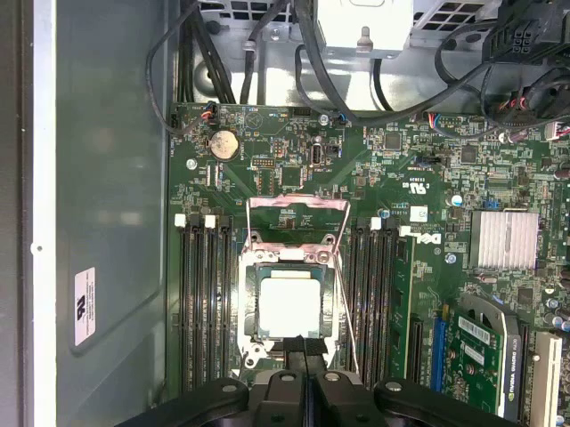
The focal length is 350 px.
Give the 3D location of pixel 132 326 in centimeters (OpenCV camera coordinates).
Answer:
(-9.0, 6.5, 20.7)

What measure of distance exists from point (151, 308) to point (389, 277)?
0.568ft

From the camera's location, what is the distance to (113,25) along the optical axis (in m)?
0.168

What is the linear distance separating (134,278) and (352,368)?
17.3 centimetres

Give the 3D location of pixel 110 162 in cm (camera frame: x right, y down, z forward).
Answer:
(-8.5, -2.7, 17.1)

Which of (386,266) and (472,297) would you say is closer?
(472,297)

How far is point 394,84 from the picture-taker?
27.6 centimetres

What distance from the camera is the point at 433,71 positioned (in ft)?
0.907

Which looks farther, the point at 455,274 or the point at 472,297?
the point at 455,274

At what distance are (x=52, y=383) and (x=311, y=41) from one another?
0.189 meters

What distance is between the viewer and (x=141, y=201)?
0.214 meters

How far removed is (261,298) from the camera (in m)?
0.259

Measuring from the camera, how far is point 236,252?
26.4cm

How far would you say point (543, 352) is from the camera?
0.268 m

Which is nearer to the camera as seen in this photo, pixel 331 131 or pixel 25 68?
pixel 25 68

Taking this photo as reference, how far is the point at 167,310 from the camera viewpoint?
0.265 metres

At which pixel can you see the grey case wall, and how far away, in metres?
(117, 178), 0.180 metres

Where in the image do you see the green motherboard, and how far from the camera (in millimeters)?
(268, 173), 263 millimeters

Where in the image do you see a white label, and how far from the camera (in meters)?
[85,305], 0.153 meters

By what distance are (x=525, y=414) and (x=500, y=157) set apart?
20.2 cm
